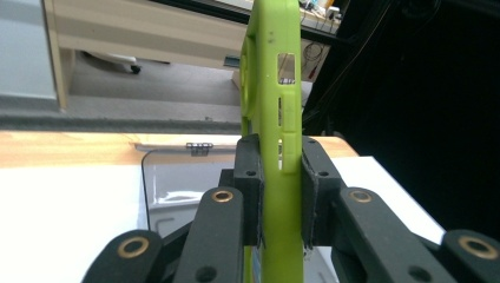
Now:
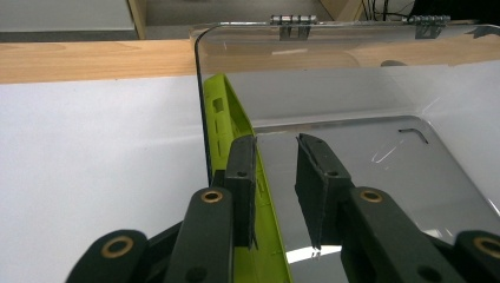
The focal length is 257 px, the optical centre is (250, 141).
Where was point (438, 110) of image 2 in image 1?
hidden
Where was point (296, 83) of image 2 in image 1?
[202, 176]
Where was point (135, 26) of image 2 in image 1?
[57, 95]
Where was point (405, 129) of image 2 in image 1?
hidden
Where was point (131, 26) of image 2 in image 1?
[53, 95]
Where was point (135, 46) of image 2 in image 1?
[77, 137]
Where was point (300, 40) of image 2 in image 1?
[203, 156]
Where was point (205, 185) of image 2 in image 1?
hidden
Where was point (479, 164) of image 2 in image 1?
hidden
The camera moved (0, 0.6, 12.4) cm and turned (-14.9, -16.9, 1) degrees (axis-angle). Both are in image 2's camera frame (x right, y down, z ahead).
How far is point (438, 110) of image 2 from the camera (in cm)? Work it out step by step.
Same point in image 1: hidden, so can't triangulate
Depth by eye ≈ 26.0 cm
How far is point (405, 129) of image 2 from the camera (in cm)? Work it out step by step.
Same point in image 1: hidden, so can't triangulate
Depth by eye ≈ 25.1 cm
